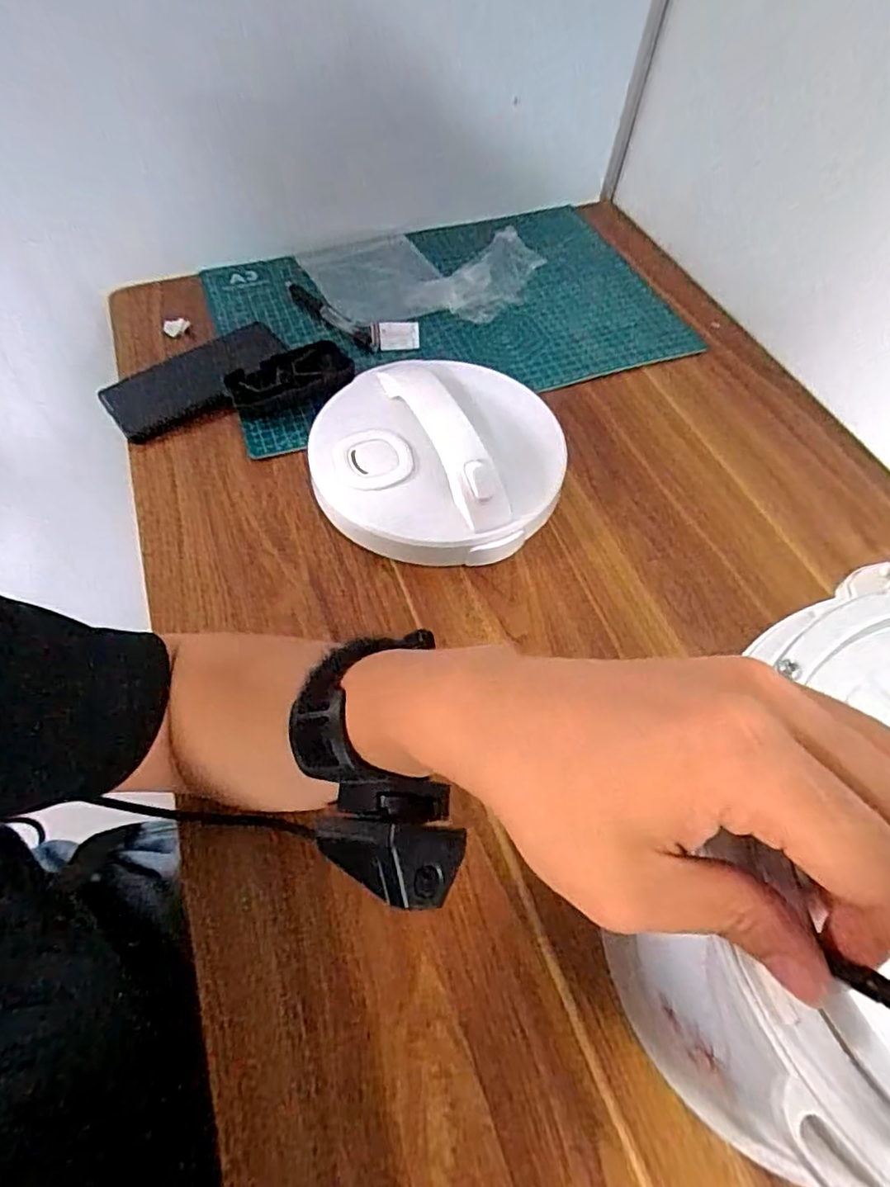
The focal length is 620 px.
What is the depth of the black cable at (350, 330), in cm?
61.0
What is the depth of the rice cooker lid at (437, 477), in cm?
49.2
